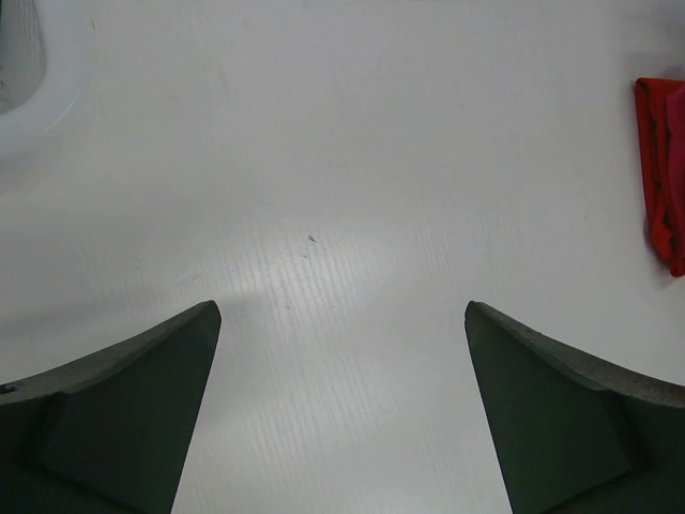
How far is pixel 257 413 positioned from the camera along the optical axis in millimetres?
271

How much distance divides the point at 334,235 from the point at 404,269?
0.205 ft

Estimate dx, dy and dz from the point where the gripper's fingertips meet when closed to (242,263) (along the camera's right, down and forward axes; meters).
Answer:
(-0.065, -0.017, 0.123)

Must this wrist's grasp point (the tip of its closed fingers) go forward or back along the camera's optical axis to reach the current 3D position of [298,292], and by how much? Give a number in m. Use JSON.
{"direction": "forward", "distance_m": 0.138}

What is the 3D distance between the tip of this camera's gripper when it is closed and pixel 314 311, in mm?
144

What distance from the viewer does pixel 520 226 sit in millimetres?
379

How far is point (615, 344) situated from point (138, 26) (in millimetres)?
494

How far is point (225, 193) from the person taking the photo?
0.271 metres

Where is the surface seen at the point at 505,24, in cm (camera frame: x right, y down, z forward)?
(14.9, -22.2, 38.6)

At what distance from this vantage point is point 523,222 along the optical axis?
1.248ft

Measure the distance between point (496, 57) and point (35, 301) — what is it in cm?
39.9

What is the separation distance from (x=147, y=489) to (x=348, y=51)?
0.307 m

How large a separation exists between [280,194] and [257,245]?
0.128 ft

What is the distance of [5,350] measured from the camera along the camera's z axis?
0.219 m

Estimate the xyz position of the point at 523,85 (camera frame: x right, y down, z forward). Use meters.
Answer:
(0.168, -0.168, 0.392)

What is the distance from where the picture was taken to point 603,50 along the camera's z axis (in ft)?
1.462

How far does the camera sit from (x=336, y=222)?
0.991 feet

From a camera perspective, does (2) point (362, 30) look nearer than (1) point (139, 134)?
No

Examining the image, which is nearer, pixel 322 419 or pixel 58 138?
pixel 58 138

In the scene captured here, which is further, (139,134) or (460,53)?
(460,53)

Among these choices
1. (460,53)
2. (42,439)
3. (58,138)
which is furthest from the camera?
(460,53)

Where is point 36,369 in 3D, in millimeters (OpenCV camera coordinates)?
(-167, 57, 224)

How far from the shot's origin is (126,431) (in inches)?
3.49

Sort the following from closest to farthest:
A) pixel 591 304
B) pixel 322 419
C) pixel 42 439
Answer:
pixel 42 439 < pixel 322 419 < pixel 591 304

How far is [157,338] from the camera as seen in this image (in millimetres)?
107

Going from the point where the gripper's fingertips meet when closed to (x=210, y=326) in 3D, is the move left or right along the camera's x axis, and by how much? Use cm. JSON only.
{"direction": "left", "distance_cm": 4.5}

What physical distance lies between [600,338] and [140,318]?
16.33 inches
